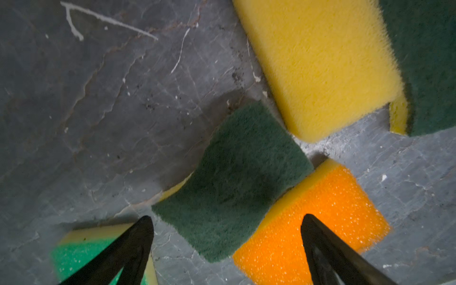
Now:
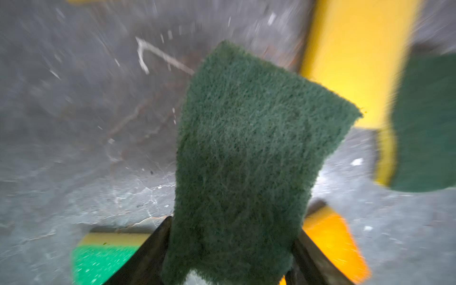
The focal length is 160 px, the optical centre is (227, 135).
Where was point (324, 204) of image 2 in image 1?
[325, 157]
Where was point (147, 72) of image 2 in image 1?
[81, 38]
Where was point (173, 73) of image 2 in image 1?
[112, 35]
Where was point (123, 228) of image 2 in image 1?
[105, 221]
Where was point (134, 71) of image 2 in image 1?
[68, 42]
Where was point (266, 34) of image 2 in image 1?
out of view
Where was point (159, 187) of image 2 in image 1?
[131, 171]
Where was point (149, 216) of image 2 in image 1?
[128, 205]
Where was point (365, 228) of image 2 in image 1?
[382, 178]
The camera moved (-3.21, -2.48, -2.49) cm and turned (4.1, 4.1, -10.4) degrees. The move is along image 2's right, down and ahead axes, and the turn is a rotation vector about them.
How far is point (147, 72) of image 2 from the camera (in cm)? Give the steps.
Same point in image 1: (81, 38)
Lens distortion: small, but non-square pixels can throw off triangulation
Depth by eye ≈ 14.1 cm
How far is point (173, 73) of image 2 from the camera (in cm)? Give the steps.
Same point in image 1: (112, 35)
Lens distortion: small, but non-square pixels can throw off triangulation
Depth by eye ≈ 14.2 cm
